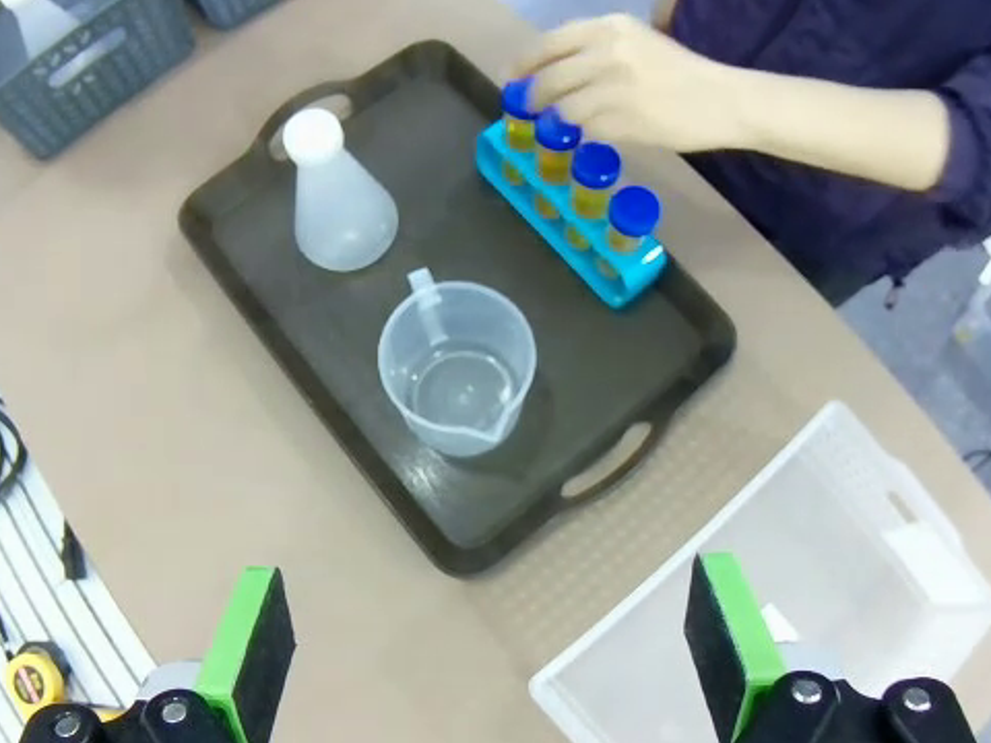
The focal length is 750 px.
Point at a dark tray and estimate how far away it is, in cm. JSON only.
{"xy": [616, 370], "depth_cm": 56.4}
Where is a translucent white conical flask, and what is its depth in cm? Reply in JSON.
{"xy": [345, 215], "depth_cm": 53.4}
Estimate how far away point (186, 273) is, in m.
0.60
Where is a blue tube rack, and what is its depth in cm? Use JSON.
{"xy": [634, 269], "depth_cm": 53.0}
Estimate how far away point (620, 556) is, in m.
0.53
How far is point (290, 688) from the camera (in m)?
0.50
